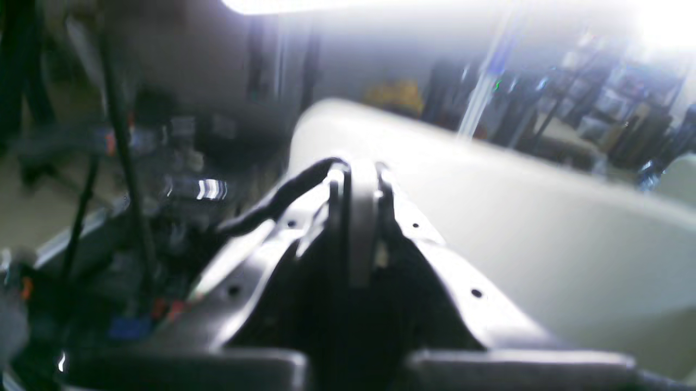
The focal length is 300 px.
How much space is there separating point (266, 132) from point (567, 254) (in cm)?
56.4

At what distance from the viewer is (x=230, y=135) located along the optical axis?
0.623m

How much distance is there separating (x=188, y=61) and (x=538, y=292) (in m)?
0.701

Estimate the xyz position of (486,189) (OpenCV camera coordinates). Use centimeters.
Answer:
(14.1, -0.9, 31.4)

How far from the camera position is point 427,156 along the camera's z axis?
305 millimetres

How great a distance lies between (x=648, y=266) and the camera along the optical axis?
0.348 m

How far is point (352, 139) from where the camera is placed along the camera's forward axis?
30.4cm

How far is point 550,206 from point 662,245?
154 millimetres

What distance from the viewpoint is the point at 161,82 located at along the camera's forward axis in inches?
22.98

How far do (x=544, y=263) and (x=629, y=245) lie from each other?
0.098 metres

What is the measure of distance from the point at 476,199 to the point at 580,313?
0.220 metres

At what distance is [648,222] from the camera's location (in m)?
0.328

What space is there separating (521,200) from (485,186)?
0.143 feet

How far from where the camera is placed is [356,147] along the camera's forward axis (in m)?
0.305

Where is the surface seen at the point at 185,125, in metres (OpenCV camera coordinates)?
(-0.332, -0.145, 0.580)

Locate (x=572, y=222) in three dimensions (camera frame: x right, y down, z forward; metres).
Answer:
(0.245, 0.027, 0.328)

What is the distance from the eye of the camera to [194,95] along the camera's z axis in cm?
59.6

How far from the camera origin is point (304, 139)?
1.013 ft
